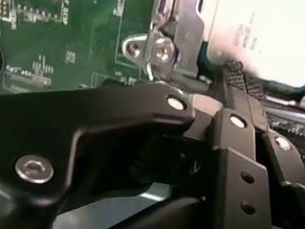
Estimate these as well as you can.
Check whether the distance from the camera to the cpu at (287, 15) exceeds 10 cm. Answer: yes
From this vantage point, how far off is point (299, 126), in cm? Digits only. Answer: 16.2
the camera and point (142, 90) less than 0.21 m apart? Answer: yes
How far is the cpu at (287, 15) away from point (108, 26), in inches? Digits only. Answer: 2.7
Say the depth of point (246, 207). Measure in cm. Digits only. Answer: 8.1
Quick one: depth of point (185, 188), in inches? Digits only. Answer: 4.2
